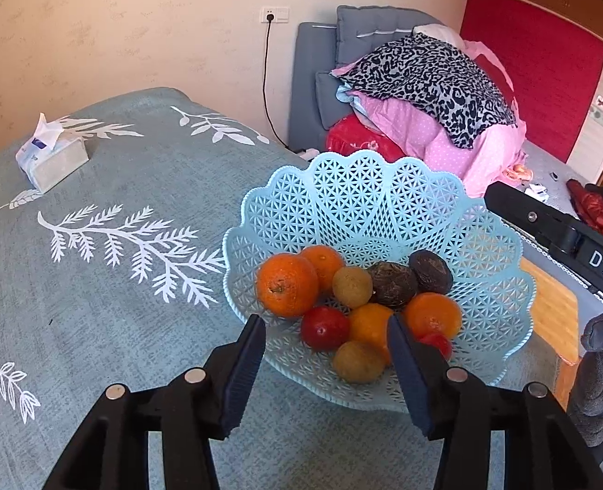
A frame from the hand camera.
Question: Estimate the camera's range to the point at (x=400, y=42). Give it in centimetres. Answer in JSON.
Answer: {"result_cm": 125.4}

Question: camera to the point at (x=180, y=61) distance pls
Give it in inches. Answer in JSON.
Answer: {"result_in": 38.2}

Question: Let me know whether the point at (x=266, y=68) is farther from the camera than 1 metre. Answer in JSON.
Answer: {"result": true}

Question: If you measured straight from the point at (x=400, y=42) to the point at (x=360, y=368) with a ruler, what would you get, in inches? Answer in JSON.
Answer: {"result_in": 68.1}

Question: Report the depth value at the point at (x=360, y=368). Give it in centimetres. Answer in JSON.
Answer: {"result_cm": 13.7}

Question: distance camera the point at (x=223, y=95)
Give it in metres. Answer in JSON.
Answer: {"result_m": 1.235}

